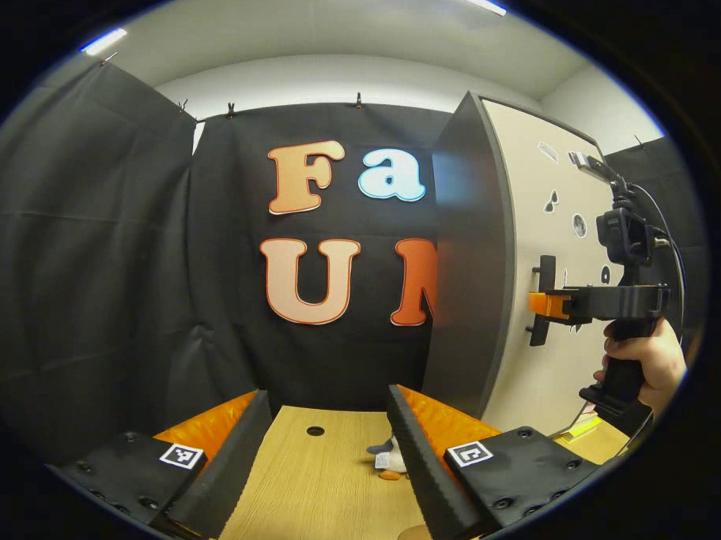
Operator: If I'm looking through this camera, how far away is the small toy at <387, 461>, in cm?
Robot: 43.6 cm
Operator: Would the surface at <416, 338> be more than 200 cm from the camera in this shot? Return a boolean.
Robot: false
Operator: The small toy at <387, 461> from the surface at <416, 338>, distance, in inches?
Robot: 18.9 in
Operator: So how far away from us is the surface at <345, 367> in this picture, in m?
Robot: 0.826 m
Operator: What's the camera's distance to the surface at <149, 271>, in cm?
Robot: 57.3 cm
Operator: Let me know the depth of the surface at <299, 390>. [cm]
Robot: 83.2 cm
